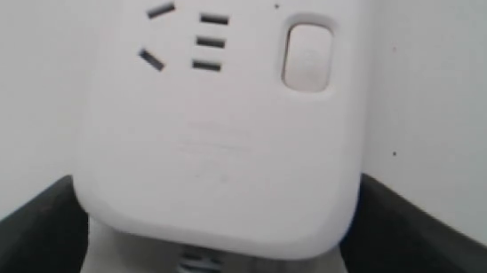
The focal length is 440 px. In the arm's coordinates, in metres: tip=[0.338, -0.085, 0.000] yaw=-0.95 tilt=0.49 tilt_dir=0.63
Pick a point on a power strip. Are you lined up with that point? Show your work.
Power strip: at (222, 135)
Spot straight below the gripper: (218, 223)
Error right in the image ≈ 0.001 m
Error up in the image ≈ 0.022 m
Image right, in the arm's axes = (cos(yaw), sin(yaw)) = (cos(-0.95), sin(-0.95)) = (0.582, -0.813)
Image up, in the arm's axes = (-sin(yaw), cos(yaw)) = (0.813, 0.582)
Move = error right * image right + error up * image up = 0.001 * (0.582, -0.813) + 0.022 * (0.813, 0.582) = (0.018, 0.012) m
Target = tip + move = (0.338, -0.085) + (0.018, 0.012) = (0.356, -0.073) m
Distance to move = sqrt(0.018^2 + 0.012^2) = 0.022 m
Lined up (within 0.02 m)? 0.022 >= 0.02, so no
